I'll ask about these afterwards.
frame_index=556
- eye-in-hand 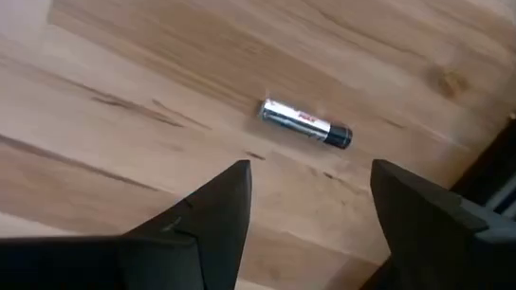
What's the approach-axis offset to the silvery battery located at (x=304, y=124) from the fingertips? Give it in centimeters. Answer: The silvery battery located at (x=304, y=124): 3.0 cm.
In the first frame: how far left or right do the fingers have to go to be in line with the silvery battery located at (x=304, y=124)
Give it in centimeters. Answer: Close to 0.3 cm to the left.
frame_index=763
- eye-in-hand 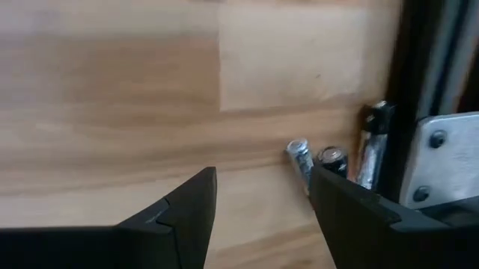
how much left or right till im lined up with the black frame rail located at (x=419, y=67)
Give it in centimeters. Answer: Probably 7.3 cm to the right.
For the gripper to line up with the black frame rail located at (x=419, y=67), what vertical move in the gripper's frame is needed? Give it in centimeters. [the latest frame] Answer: Offset is 4.5 cm up.
